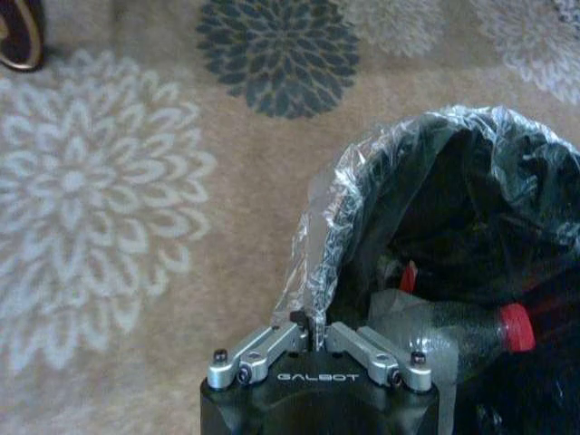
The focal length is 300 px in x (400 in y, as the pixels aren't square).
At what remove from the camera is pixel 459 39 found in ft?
2.576

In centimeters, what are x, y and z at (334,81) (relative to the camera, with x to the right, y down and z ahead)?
(9.1, -23.3, 65.4)

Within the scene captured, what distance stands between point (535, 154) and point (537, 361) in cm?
12.3

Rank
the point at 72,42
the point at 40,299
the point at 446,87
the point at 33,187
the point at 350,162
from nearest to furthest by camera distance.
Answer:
the point at 350,162 → the point at 40,299 → the point at 33,187 → the point at 72,42 → the point at 446,87

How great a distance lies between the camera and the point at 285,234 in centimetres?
51.2

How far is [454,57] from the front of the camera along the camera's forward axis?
0.755m

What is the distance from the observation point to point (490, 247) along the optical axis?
0.229 meters

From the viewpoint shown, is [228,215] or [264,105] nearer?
[228,215]

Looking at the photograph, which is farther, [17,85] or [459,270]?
[17,85]

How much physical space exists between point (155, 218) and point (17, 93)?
0.999 feet

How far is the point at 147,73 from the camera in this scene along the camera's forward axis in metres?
0.575

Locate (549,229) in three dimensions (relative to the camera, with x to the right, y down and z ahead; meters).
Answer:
(0.175, 0.005, 0.201)

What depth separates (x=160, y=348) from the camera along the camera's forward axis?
419mm

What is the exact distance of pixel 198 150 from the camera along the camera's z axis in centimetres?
53.7

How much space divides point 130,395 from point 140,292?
0.352 feet

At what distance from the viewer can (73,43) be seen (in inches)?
22.40

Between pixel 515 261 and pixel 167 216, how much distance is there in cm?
46.3

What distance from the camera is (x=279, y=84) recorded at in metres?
0.625

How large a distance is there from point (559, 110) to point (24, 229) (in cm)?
115.5

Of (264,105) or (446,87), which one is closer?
(264,105)

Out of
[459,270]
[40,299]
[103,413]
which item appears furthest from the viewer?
[40,299]

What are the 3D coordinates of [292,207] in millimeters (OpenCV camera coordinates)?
(-3, -17, 532)

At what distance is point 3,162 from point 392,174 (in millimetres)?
600
